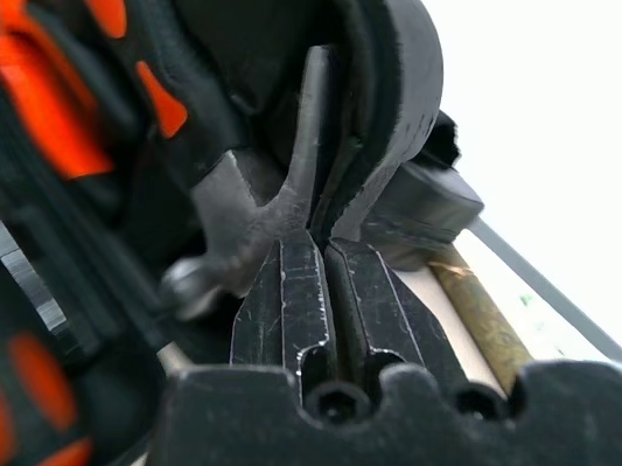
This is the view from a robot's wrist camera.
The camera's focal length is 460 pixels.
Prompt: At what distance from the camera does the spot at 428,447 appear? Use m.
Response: 0.053 meters

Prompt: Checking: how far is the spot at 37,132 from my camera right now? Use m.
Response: 0.170 meters

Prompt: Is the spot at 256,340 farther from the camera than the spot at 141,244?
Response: no

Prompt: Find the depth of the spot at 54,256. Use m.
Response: 0.163 meters

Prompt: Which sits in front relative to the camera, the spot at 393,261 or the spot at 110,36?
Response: the spot at 110,36

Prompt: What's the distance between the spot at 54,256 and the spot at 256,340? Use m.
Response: 0.127 meters

